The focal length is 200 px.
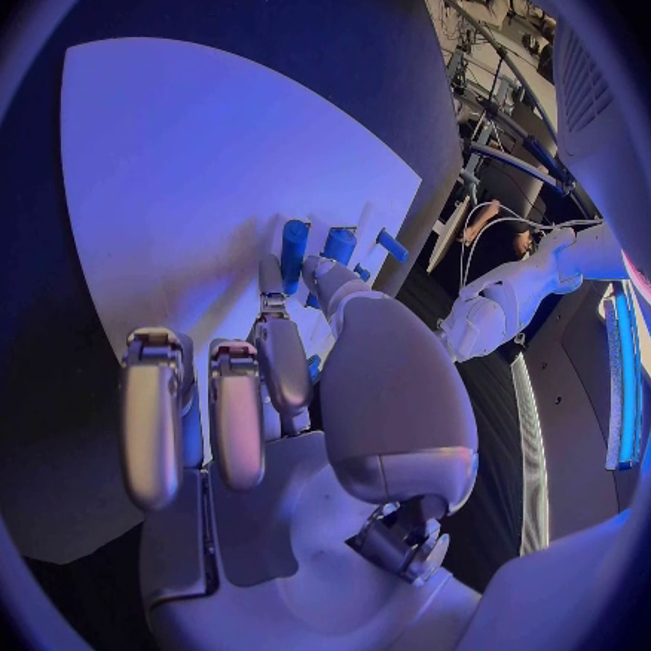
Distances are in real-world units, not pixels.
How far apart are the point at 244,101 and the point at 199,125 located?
2.3cm

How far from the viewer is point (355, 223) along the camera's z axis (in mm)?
200

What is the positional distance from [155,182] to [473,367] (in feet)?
7.25

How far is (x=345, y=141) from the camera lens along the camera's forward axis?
0.12 meters

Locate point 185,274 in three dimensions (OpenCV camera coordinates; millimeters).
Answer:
(-77, -22, 92)

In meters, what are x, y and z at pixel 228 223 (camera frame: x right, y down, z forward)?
(-0.053, -0.045, 0.096)

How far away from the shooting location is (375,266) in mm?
331

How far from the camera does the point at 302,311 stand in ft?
0.75

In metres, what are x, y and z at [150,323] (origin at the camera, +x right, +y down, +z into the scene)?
(-0.098, 0.000, 0.086)

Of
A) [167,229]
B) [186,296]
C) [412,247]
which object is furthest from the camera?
[412,247]

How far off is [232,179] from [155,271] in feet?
0.18

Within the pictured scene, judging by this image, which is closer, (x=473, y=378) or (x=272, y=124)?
(x=272, y=124)

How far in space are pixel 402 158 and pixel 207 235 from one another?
225 mm

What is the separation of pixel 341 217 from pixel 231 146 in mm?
118

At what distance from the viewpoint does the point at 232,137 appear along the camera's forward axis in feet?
0.23

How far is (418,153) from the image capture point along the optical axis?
22.4cm

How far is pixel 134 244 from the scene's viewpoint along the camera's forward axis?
6.1 cm

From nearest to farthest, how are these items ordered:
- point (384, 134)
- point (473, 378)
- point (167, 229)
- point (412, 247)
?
point (167, 229), point (384, 134), point (412, 247), point (473, 378)

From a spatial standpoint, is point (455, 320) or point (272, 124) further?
point (455, 320)

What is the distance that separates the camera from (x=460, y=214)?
4.194 feet

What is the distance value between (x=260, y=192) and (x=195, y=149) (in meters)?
0.04

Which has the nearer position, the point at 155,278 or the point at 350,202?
the point at 155,278

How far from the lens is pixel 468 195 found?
112.2cm
